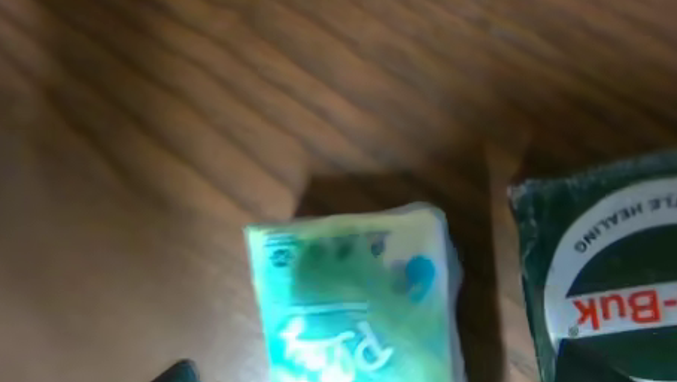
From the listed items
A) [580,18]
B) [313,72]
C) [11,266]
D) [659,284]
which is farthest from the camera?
[11,266]

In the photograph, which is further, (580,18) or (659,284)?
(580,18)

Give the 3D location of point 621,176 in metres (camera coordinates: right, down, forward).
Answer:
(0.063, -0.003, 0.104)

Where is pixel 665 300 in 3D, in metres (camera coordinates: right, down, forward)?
(0.072, 0.024, 0.101)

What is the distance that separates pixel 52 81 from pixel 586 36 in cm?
17.5

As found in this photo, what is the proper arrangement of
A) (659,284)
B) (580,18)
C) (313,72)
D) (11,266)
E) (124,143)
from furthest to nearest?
(11,266) → (124,143) → (313,72) → (580,18) → (659,284)

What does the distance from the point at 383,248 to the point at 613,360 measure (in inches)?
2.30

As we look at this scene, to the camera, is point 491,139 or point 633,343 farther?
point 491,139

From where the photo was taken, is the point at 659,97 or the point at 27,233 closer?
the point at 659,97

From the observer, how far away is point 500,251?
5.25 inches

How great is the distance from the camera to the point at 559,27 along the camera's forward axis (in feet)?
0.41

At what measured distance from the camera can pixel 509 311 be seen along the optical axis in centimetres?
13.3

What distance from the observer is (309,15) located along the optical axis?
0.15 metres

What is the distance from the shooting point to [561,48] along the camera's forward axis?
0.13 m

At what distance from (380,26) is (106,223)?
11.7cm

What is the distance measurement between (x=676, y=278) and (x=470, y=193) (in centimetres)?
5.3

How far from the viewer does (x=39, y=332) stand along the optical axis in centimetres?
19.0

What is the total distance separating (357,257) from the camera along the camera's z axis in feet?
0.39

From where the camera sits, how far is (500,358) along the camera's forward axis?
0.14 metres

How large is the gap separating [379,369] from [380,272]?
24 mm

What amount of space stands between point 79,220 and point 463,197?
13.7 cm

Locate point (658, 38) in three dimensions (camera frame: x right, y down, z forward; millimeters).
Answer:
(80, -38, 118)

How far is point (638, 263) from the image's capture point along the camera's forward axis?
0.337ft
